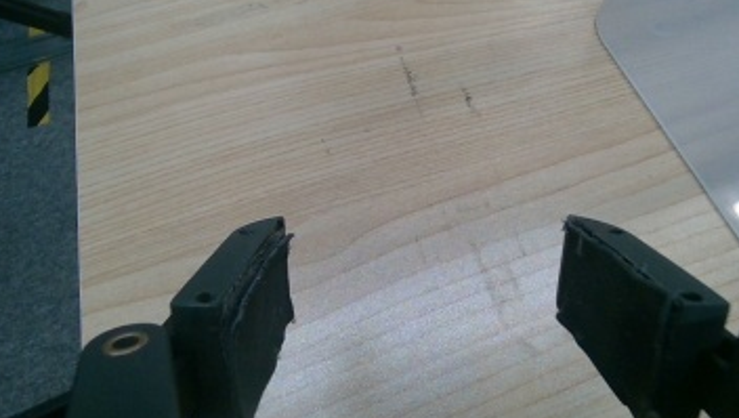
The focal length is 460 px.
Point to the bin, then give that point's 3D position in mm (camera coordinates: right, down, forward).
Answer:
(729,106), at (145, -41, 180)

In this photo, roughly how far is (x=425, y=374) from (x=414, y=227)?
2.09 inches

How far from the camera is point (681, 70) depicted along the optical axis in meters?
0.190

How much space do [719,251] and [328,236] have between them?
0.458ft

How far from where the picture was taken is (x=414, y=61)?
0.207m

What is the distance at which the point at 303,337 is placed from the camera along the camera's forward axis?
159mm

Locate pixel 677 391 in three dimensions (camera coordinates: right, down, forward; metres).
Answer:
(0.050, 0.029, 0.071)

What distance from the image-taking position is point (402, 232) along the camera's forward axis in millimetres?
172

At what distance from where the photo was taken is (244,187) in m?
0.188

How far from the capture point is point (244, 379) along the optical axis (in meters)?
0.076

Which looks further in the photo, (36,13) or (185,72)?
(36,13)

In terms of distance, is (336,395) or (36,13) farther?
(36,13)

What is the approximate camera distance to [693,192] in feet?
0.546

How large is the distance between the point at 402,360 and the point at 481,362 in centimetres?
2.6

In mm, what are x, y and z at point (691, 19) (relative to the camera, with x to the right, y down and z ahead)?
(143, -84, 201)

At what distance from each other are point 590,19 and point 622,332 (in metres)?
0.176

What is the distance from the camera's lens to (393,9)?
8.72 inches

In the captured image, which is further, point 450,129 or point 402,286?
point 450,129
